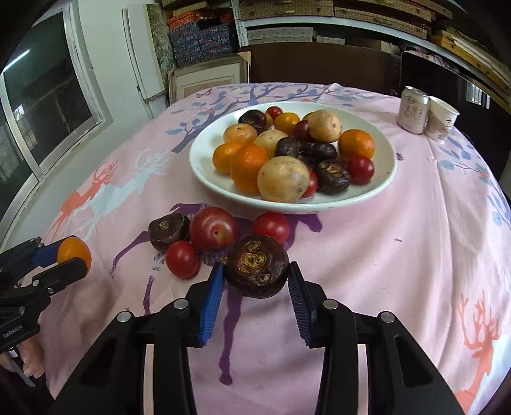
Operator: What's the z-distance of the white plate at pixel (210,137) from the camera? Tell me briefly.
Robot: Roughly 25.9 centimetres from the viewpoint.
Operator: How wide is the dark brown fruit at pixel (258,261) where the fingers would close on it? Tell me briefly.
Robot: Around 3.7 centimetres, I'd say.
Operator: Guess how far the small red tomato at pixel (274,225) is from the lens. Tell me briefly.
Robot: About 15.6 centimetres from the camera.
